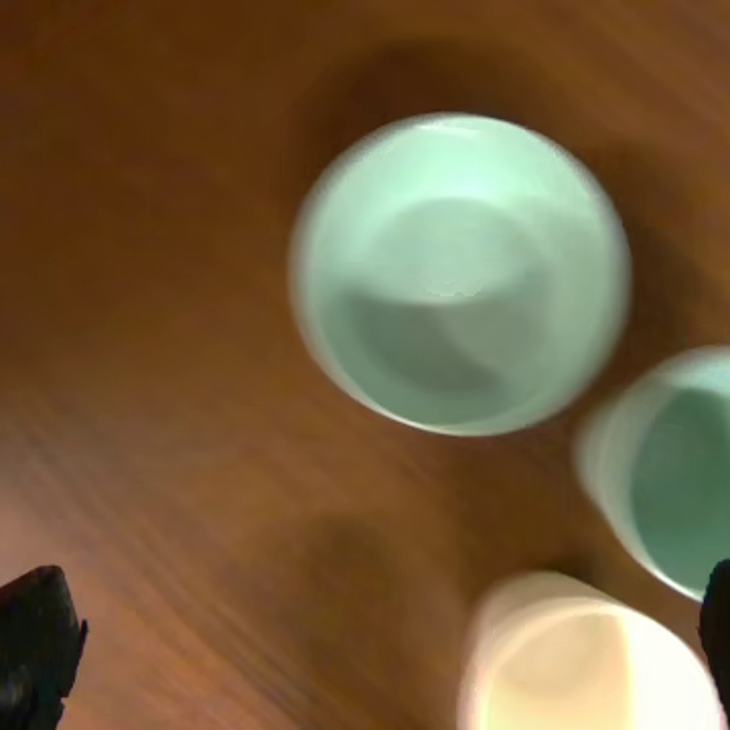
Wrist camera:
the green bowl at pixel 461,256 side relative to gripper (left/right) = Right.
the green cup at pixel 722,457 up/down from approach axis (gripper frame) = 3.5 inches down.
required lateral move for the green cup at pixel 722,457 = Right.
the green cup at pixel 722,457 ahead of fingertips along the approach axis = 6.6 inches.
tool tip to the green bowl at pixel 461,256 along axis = 8.4 inches.
